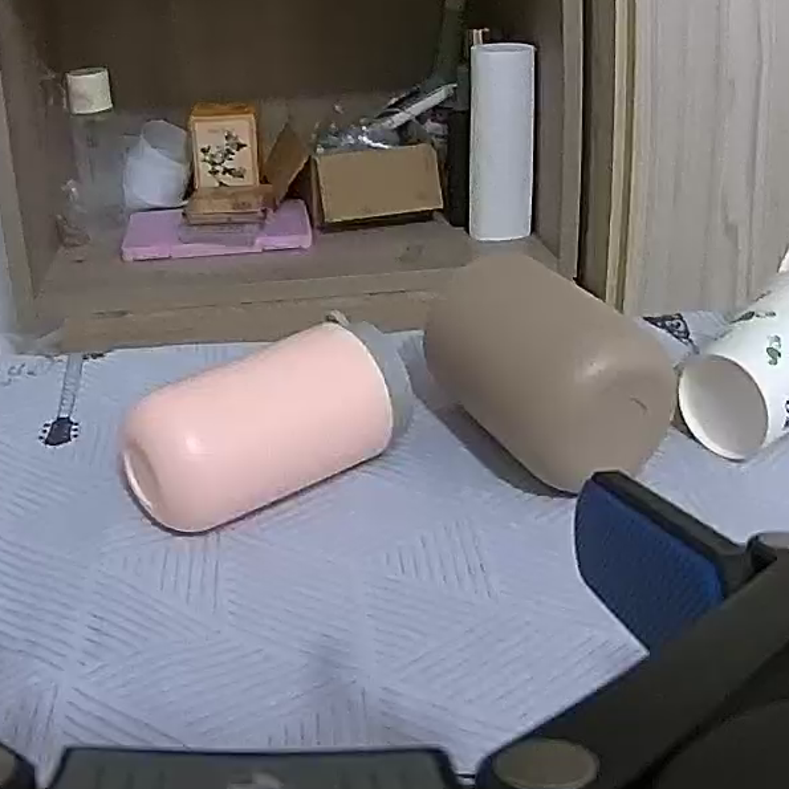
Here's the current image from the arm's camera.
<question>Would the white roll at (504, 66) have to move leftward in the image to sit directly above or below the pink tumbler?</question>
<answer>yes</answer>
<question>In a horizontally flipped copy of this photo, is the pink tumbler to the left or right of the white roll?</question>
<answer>right</answer>
